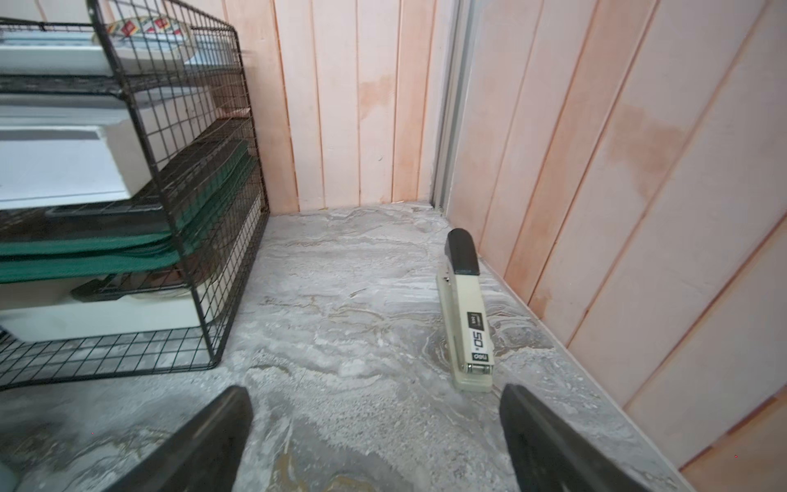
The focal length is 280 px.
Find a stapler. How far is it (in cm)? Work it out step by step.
Pixel: (466, 310)
Edge pixels: (450, 230), (478, 391)
Size in the image = √((478 − 450)² + (391 − 230)²) = 163 px
True size ≈ 15.3 cm
Distance = focal length × true size ÷ size in the image = 280 × 15.3 ÷ 163 = 26.3 cm
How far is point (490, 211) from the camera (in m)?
0.429
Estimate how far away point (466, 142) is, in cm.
47.0
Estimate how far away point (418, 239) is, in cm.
44.5
